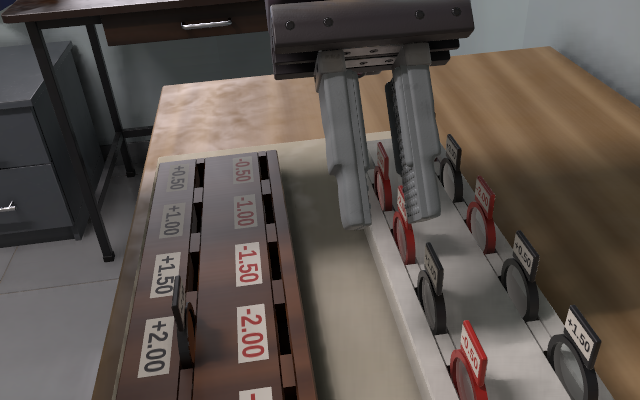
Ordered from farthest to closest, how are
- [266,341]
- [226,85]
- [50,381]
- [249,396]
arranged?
[50,381], [226,85], [266,341], [249,396]

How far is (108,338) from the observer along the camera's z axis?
1.187ft

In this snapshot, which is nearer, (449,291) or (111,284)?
(449,291)

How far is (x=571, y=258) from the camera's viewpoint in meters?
0.401

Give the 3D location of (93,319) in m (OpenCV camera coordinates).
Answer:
(-0.604, 0.319, 1.540)

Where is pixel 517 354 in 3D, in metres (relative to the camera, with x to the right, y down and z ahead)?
(0.103, 0.080, 0.300)

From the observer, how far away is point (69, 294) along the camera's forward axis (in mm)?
1628

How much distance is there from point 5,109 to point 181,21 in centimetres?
58.1

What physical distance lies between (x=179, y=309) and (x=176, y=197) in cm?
16.5

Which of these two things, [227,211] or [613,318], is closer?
[613,318]

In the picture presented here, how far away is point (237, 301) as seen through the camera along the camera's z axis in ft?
1.120

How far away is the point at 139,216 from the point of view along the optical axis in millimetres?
473

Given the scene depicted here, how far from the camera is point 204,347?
313mm

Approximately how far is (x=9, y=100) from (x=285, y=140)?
4.160 feet

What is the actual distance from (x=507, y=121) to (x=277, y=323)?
351 millimetres

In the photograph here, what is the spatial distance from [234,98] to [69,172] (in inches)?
52.49

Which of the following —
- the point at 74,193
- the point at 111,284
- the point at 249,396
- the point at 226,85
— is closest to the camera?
the point at 249,396

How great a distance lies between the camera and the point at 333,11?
26.7 centimetres

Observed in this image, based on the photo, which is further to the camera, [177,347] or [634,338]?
[634,338]

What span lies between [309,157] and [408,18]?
0.263m

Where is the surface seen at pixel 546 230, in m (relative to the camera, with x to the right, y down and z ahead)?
(0.168, 0.023, 0.429)

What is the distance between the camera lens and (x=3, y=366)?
1421 millimetres

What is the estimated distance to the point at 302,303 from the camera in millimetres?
367
